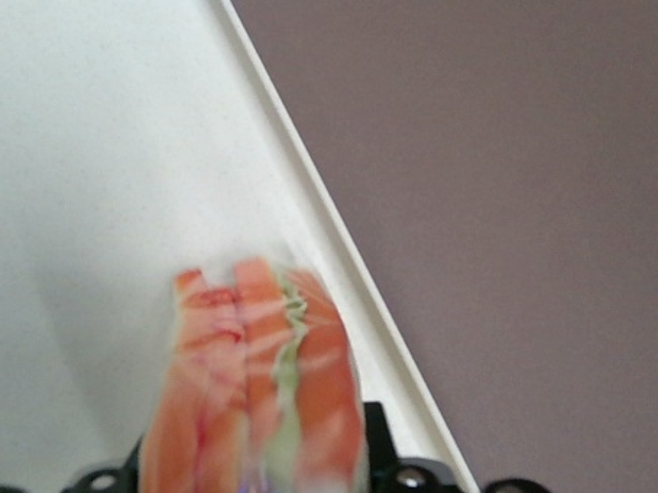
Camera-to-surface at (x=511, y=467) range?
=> 21.8 cm
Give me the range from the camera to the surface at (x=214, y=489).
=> 10.9 cm
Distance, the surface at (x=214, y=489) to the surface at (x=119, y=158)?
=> 13.2 cm
